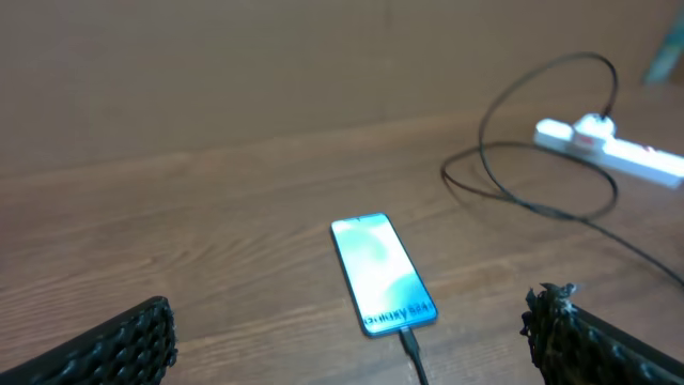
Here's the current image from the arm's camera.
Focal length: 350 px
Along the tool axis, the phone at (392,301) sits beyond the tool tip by 194 mm.
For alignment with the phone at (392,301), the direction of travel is right.
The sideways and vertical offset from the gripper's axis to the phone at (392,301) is 50 mm right and 177 mm down.
